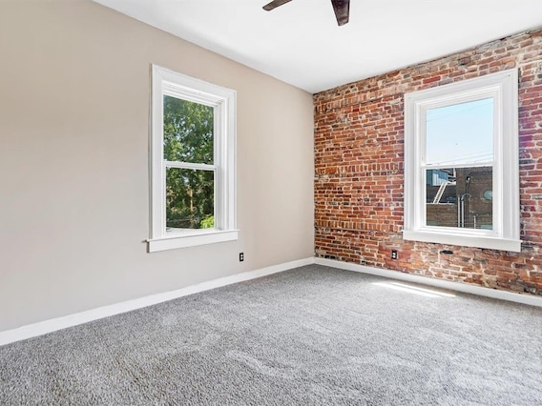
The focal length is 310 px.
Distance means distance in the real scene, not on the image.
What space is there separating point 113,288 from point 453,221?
387 cm

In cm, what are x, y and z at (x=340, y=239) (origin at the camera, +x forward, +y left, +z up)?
(487, -106, -57)

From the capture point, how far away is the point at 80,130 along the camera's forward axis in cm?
263

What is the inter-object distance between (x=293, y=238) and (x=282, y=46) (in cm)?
266

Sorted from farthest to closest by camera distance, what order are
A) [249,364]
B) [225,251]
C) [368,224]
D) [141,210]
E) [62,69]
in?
[368,224]
[225,251]
[141,210]
[62,69]
[249,364]

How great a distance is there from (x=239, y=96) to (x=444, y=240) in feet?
10.1

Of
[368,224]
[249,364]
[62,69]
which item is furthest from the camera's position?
[368,224]

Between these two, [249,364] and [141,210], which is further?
[141,210]

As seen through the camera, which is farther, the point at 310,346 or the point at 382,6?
the point at 382,6

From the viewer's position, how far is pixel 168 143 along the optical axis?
3341 millimetres

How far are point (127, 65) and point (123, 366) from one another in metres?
2.58

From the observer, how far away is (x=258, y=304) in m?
3.15

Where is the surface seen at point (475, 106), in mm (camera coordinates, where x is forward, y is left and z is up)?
(3713, -2368, 1122)

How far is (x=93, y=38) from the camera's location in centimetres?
270

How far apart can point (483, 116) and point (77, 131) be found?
4.20 metres

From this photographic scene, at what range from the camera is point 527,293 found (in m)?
3.30

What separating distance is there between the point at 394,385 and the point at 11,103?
325cm

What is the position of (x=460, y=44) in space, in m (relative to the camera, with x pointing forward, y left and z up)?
(3.55, -2.10, 1.76)

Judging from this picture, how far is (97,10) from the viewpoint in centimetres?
273

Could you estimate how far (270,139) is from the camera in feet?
14.6

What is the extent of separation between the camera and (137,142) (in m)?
3.00

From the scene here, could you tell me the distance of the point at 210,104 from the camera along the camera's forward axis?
12.4ft
